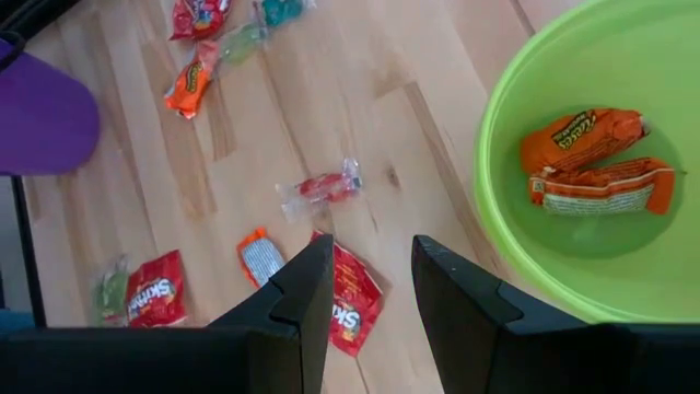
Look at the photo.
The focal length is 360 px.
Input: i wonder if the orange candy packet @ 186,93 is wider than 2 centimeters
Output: yes
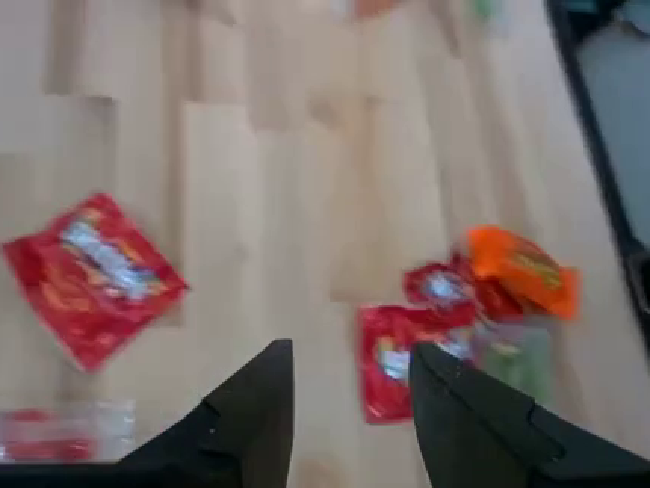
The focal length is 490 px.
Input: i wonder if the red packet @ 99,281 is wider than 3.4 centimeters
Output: yes
